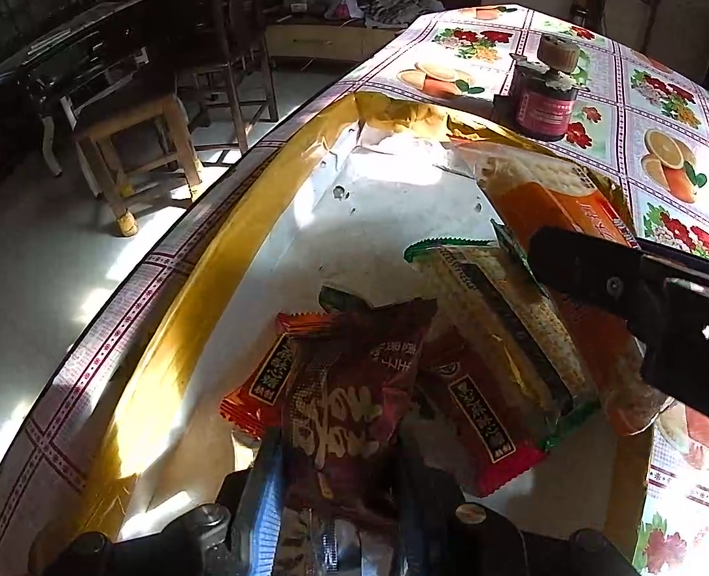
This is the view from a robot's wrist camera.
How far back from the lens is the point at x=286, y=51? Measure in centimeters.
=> 204.5 cm
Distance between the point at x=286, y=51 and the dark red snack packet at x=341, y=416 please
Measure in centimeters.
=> 244.5 cm
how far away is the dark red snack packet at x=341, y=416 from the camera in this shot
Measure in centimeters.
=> 10.2 cm
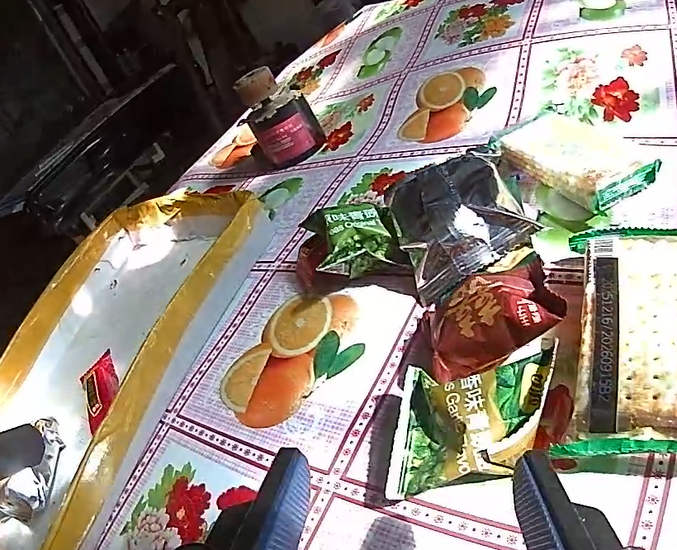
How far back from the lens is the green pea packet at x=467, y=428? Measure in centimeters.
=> 16.0 cm
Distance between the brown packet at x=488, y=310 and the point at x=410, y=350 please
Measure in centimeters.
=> 5.7 cm
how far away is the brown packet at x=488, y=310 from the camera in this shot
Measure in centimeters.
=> 18.8 cm
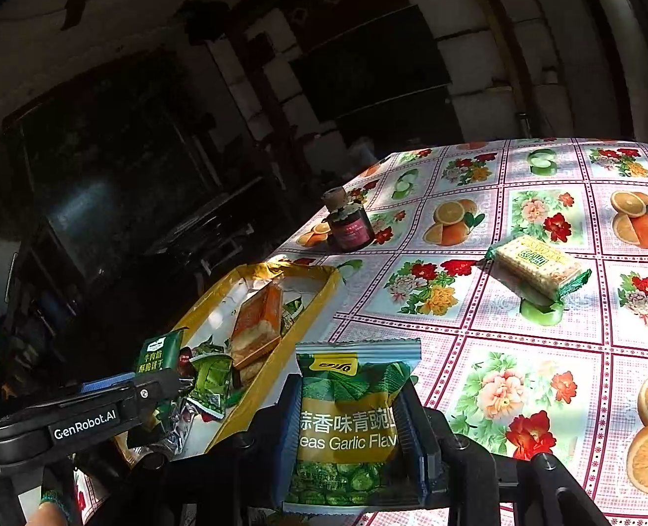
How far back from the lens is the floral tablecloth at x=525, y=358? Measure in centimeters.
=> 18.0 cm
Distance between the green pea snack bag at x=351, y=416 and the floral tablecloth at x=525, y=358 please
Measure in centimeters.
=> 16.1 cm
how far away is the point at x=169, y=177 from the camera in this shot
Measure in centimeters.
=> 301.0 cm
